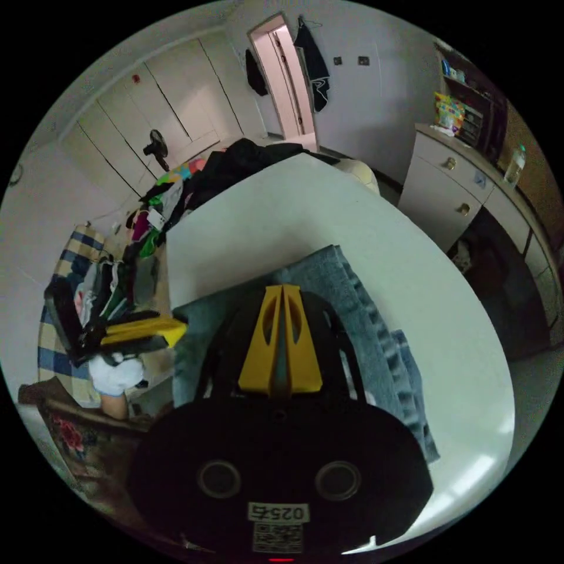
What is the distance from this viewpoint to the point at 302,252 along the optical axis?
213mm

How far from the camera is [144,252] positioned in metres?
0.685

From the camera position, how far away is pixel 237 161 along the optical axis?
538mm

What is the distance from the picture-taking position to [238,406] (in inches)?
1.89

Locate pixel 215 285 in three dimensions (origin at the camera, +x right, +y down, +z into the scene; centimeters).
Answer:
(-9.8, -0.5, 22.9)

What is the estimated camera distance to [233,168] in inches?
21.34

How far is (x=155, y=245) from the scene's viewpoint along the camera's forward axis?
67.4 centimetres

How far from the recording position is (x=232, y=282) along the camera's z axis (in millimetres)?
223

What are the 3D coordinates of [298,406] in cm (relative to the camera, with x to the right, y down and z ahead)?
(0.5, 4.1, 4.9)

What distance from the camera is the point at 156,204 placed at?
2.454 feet

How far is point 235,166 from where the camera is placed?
0.541 metres
